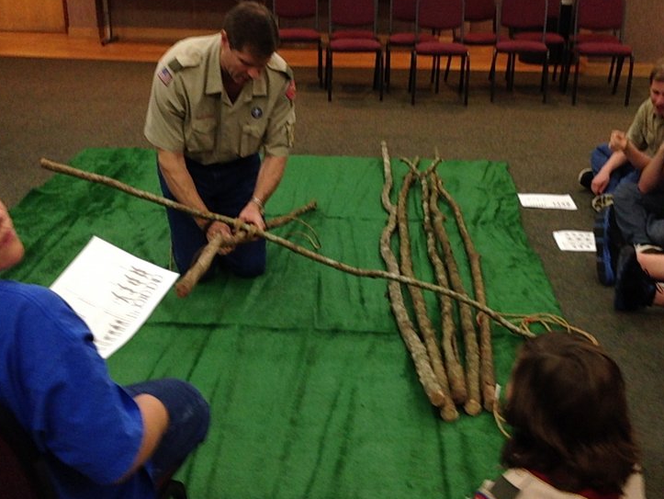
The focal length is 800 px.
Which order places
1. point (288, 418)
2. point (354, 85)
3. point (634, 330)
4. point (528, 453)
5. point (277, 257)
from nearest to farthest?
point (528, 453) < point (288, 418) < point (634, 330) < point (277, 257) < point (354, 85)

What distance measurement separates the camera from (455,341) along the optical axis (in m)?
2.99

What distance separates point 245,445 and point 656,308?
1921mm

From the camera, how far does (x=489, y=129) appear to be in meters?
6.05

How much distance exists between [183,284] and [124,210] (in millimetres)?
1670

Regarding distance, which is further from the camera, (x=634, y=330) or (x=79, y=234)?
(x=79, y=234)

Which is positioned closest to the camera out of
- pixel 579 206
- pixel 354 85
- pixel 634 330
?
pixel 634 330

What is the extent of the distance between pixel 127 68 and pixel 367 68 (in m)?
2.34

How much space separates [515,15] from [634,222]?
405 cm

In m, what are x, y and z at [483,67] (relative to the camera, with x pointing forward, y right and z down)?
(8.17, 1.55, -1.86)

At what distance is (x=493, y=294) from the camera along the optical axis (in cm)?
340

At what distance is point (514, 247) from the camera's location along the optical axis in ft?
12.7

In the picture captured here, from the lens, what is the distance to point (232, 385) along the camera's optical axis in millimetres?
2762

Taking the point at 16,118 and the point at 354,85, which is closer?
the point at 16,118

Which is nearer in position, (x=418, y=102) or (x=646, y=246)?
(x=646, y=246)

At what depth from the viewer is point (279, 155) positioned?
338cm

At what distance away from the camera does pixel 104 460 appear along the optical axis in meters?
1.25

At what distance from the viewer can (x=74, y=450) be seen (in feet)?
4.04

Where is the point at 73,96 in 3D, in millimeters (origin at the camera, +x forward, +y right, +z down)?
(6655, -2118, -1258)

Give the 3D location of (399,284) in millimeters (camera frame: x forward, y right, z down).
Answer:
(3346, 286, 147)

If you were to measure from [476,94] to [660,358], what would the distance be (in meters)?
4.49

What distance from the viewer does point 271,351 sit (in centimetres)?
298

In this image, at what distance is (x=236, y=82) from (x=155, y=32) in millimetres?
6320
